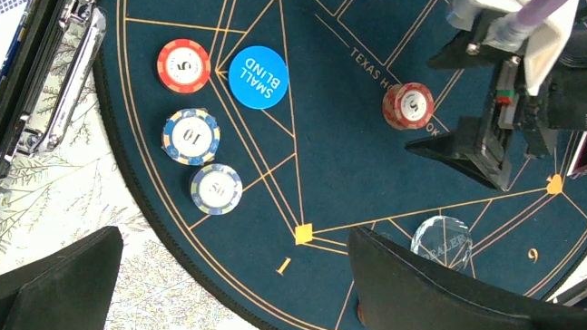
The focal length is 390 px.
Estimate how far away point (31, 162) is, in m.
0.29
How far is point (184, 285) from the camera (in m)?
0.33
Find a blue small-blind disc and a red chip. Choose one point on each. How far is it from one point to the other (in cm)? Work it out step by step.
Blue small-blind disc: at (258, 74), depth ≈ 31.3 cm
Red chip: at (182, 58), depth ≈ 29.1 cm
Gap in the image plane ≈ 5.7 cm
Depth gap = 31.3 − 29.1 = 2.2 cm
Distance = √(gap in the image plane² + depth gap²) = √(5.7² + 2.2²) = 6.1 cm
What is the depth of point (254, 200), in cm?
32.9
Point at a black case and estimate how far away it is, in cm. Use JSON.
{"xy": [63, 8], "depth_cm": 25.1}
